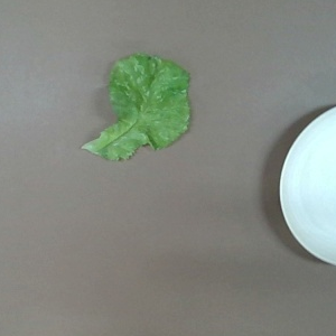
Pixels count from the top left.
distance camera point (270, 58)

I'd estimate 62.2 cm.

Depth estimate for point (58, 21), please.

58.9 cm, roughly.

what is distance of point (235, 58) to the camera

Looks like 61.7 cm.

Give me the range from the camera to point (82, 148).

That's 60.3 cm.

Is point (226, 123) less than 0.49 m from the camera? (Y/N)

N

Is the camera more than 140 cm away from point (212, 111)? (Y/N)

N

